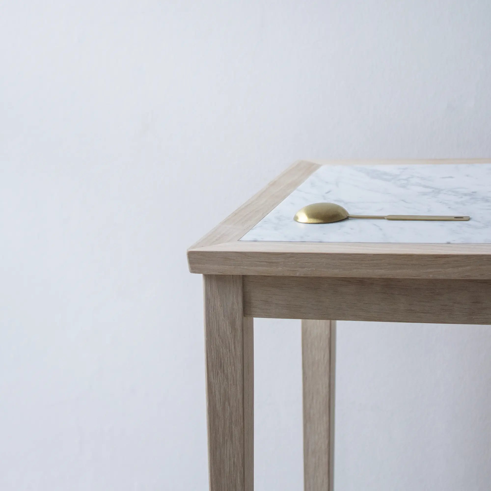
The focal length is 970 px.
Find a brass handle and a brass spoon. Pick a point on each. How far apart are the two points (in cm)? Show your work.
Brass handle: pixel (416, 217), depth ≈ 98.4 cm
Brass spoon: pixel (342, 213), depth ≈ 99.3 cm
Difference across the image ≈ 7.5 cm
Depth difference = 99.3 − 98.4 = 0.9 cm
Straight-line distance = √(difference across the image² + depth difference²) = √(7.5² + 0.9²) = 7.6 cm
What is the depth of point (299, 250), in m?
0.901
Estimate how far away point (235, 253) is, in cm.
90.7
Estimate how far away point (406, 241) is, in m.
0.913
